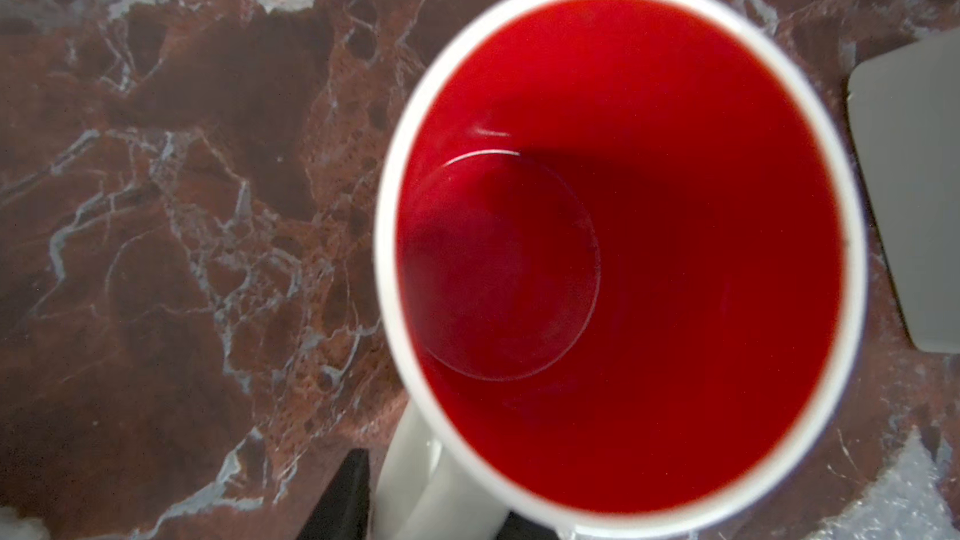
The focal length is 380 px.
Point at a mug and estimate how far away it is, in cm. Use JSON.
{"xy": [542, 273], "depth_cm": 13.5}
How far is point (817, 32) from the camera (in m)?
0.170
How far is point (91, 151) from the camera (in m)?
0.125
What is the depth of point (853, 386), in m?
0.159
